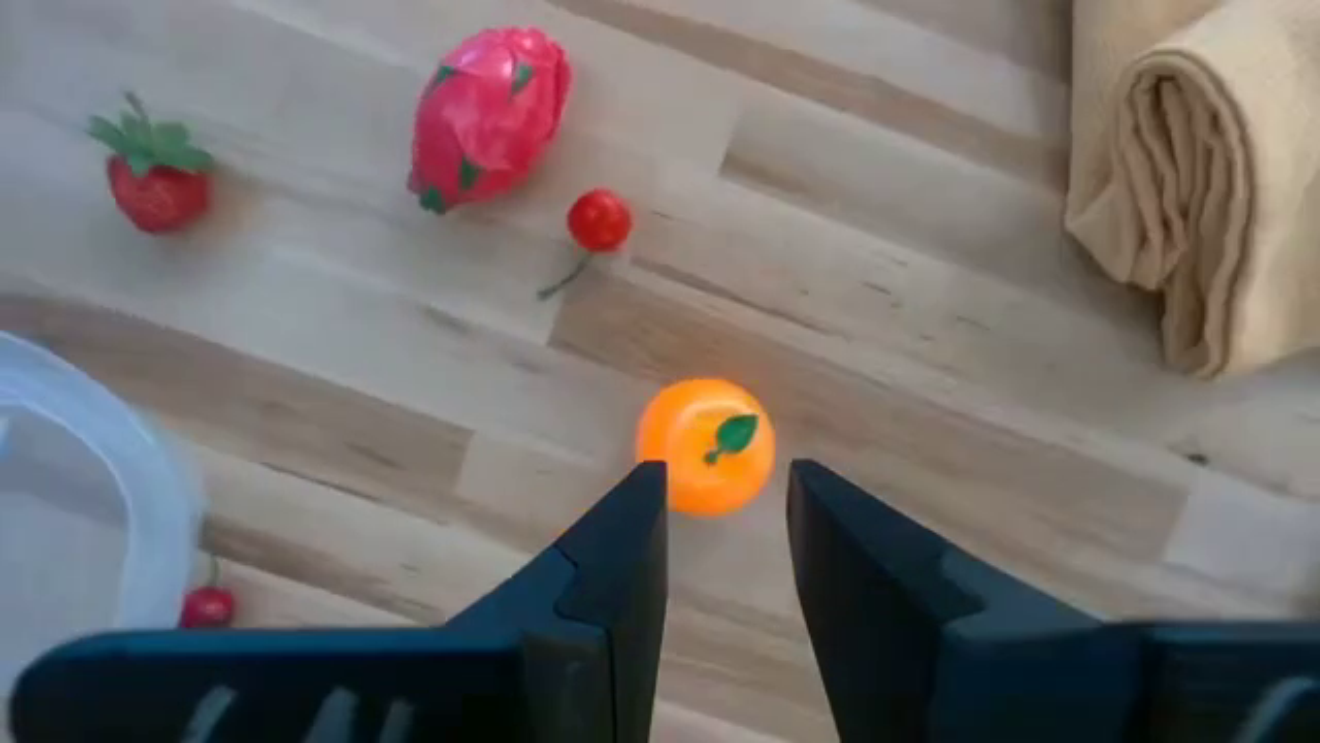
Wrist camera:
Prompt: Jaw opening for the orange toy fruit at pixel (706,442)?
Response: Around 2.0 inches across.

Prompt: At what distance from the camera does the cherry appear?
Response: 10.3 inches or so.

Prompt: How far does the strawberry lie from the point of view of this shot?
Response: The camera is 10.2 inches from the strawberry.

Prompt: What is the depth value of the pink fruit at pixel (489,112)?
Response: Roughly 9.3 inches from the viewpoint.

